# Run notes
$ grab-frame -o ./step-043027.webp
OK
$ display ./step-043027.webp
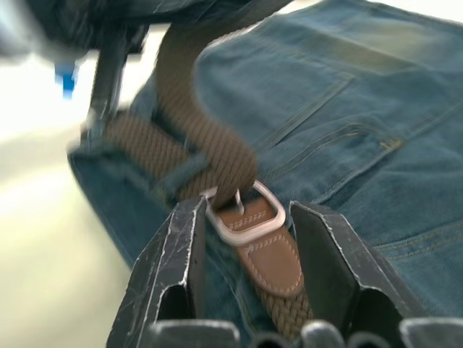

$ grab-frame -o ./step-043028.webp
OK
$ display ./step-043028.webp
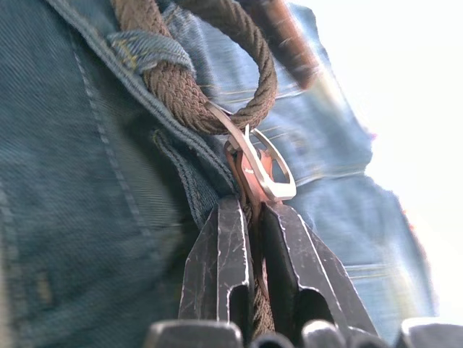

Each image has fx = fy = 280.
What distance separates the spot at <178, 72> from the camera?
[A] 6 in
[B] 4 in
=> [B]
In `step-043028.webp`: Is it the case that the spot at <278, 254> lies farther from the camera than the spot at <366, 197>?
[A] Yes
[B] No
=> [B]
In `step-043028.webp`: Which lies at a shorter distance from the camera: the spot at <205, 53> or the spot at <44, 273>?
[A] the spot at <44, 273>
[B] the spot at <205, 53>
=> [A]
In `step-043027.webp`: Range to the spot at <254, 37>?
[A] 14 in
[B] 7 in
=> [A]
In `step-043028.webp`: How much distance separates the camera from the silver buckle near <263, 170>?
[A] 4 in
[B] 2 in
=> [A]
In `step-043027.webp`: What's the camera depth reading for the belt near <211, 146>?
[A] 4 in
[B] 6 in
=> [B]
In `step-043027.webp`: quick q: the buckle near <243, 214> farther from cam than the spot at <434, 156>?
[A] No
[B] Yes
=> [A]
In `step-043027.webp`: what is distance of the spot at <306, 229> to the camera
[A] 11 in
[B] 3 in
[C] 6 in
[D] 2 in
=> [B]
